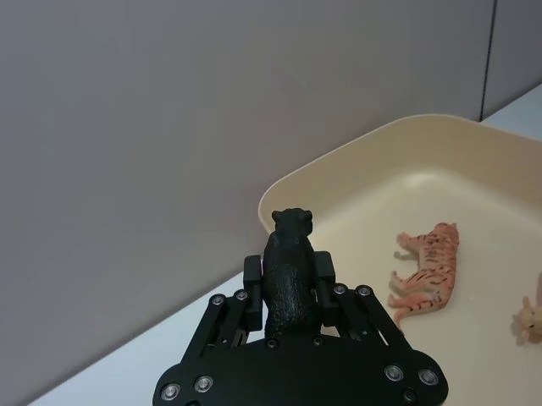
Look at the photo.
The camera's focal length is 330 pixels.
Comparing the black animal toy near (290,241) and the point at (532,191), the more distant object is the point at (532,191).
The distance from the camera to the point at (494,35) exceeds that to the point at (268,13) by sixteen centimetres.
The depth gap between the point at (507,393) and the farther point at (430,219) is thirteen centimetres.
